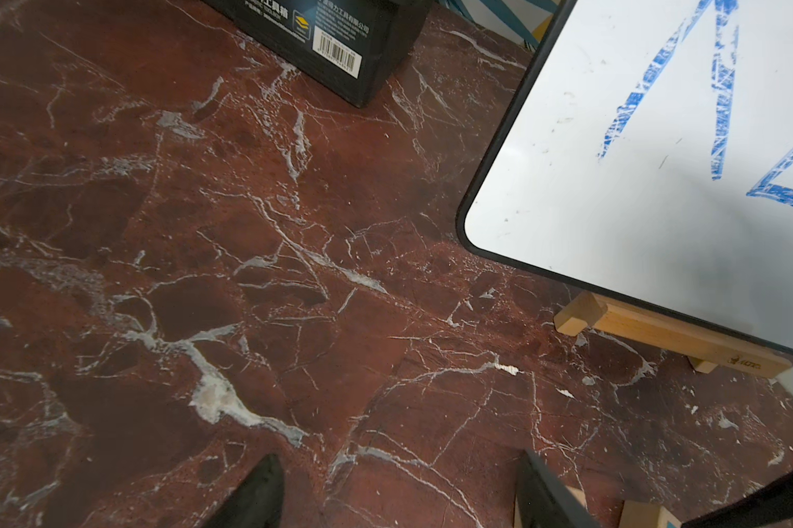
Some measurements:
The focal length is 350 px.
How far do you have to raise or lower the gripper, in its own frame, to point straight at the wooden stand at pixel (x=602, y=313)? down 4.9 cm
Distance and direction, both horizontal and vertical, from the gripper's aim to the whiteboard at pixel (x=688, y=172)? right 17.1 cm; up 4.2 cm
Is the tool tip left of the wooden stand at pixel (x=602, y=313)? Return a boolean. true
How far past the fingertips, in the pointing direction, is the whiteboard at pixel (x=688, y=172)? 14.5 cm
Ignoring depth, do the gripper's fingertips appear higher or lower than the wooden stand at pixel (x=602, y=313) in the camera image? lower
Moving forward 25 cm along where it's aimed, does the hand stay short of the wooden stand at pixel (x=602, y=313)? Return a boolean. false
